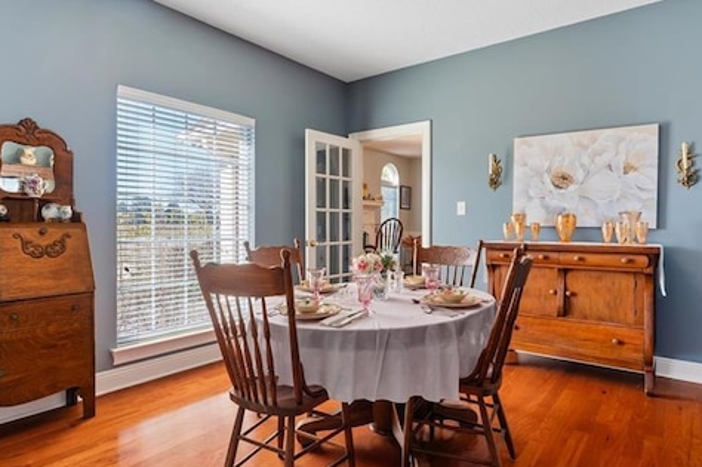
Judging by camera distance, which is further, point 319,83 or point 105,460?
point 319,83

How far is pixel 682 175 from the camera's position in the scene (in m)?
3.20

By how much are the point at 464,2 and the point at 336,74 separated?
184 centimetres

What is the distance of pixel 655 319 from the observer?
3.22m

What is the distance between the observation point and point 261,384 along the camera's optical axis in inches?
64.1

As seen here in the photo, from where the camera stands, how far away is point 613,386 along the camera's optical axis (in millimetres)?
3108

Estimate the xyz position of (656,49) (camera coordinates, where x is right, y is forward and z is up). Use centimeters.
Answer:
(221, 331, 133)

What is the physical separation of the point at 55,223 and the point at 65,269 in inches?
10.7

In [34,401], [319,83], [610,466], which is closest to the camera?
[610,466]

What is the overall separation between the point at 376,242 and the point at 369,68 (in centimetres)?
357

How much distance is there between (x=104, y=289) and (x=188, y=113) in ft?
4.72

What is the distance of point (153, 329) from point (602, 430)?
9.52 ft

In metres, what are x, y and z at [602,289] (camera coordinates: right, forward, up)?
(1.73, 3.15, -0.39)

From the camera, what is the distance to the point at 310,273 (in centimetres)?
222

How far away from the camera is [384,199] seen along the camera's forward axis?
8483 millimetres

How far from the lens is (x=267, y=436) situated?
2330 mm

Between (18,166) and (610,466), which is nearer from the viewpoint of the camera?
(610,466)

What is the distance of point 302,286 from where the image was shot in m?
2.37

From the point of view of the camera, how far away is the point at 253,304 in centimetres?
185

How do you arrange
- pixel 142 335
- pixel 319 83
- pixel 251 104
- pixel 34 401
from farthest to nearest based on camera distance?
pixel 319 83 → pixel 251 104 → pixel 142 335 → pixel 34 401

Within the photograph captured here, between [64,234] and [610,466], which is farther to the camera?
[64,234]

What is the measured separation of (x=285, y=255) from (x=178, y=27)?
108 inches

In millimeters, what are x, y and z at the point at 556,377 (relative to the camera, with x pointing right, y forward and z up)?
(1465, 3274, -1028)
